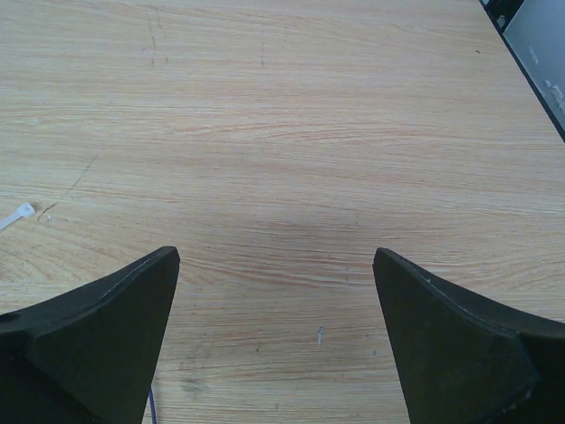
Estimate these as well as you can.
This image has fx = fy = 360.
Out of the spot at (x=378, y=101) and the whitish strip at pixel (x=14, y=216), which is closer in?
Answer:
I'd say the whitish strip at pixel (x=14, y=216).
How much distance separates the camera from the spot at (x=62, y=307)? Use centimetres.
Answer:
8.0 cm or so.
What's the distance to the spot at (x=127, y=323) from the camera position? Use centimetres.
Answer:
It's roughly 10.0 cm from the lens.
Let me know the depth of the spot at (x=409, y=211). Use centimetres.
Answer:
I'd estimate 25.7 cm.
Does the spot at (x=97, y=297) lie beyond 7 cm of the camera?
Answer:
Yep.
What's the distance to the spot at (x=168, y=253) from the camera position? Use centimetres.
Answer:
The depth is 13.5 cm.
